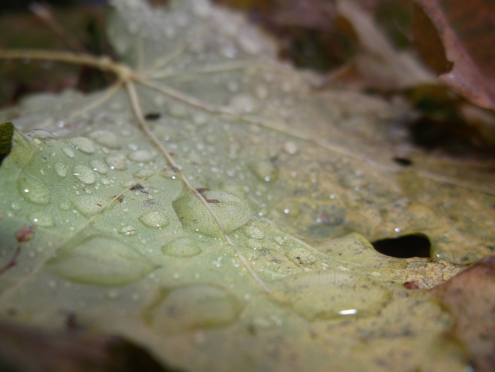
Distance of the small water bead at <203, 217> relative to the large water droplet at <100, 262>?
Somewhere around 1.2 centimeters.
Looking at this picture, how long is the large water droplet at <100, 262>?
It comes to about 1.0 centimeters.
